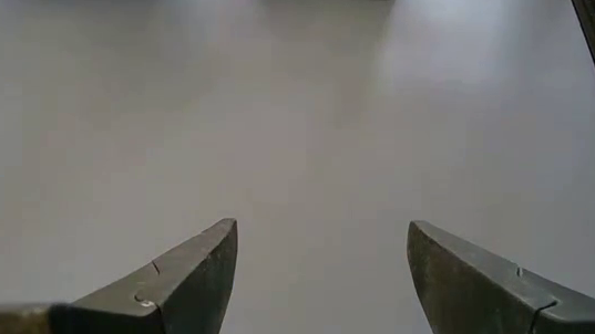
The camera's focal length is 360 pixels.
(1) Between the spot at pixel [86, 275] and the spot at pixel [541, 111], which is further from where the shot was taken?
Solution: The spot at pixel [541, 111]
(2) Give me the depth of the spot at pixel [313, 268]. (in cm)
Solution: About 29.9 cm
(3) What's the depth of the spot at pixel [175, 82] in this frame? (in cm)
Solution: About 36.4 cm
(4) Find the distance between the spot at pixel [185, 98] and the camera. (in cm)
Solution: About 35.7 cm
